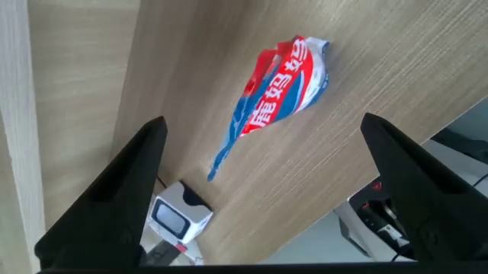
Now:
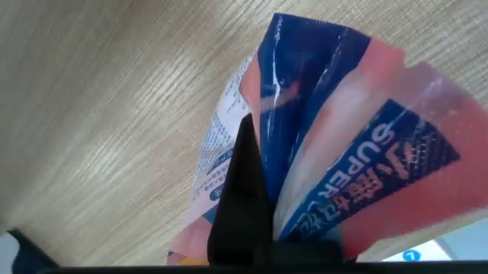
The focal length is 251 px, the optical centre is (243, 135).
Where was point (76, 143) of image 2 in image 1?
[212, 120]
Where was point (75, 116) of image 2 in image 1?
[211, 105]
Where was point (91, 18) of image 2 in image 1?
[216, 54]
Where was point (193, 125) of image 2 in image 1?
hidden
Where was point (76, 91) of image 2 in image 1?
[211, 91]
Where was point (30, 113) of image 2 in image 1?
[190, 108]
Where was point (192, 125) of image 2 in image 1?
hidden
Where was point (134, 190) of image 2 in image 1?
[243, 141]
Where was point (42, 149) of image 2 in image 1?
[196, 127]
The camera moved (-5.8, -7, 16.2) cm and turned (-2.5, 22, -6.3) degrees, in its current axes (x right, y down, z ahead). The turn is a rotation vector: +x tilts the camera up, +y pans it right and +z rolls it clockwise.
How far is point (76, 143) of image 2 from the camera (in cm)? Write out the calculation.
In image 1: (212, 120)
Lens distortion: small
With the camera's turn undone = (212, 120) rotated by (2.5, -22, 6.3) degrees = (106, 96)
Parallax in y = 96 - 143 = -47 px
Pixels from centre = 96 - 135 = -39 px
Depth = (focal length * move down - pixels from centre * move ahead) / parallax = (251 * (-7) - (-39) * 16.2) / (-47) = (-1757 - (-631.8)) / (-47) = -1125.2 / (-47) = 23.9 cm
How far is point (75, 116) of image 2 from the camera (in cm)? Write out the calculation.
In image 1: (211, 105)
Lens distortion: small
With the camera's turn undone = (211, 105) rotated by (2.5, -22, 6.3) degrees = (107, 79)
Parallax in y = 79 - 116 = -37 px
Pixels from centre = 79 - 135 = -56 px
Depth = (focal length * move down - pixels from centre * move ahead) / parallax = (251 * (-7) - (-56) * 16.2) / (-37) = (-1757 - (-907.2)) / (-37) = -849.8 / (-37) = 23.0 cm
